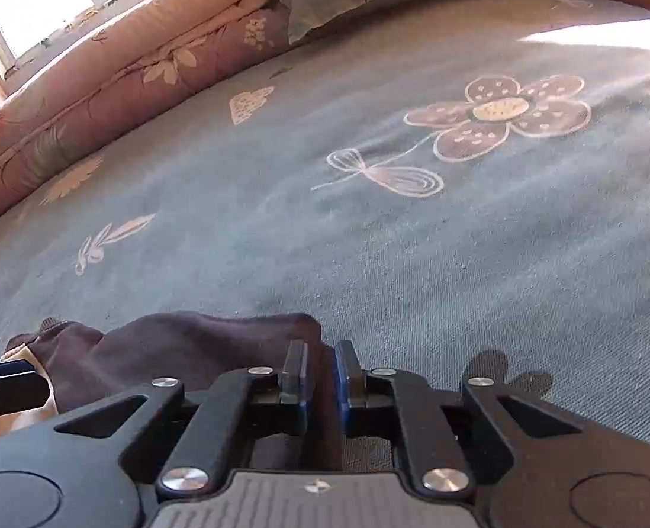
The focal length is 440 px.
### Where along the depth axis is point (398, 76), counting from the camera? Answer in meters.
0.447 m

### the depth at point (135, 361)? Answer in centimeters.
18.6 cm

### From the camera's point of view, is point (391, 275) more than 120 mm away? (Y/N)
Y

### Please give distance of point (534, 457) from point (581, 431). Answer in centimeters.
1.4 cm

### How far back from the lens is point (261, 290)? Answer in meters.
0.268 m

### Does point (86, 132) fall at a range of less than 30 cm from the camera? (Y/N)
N

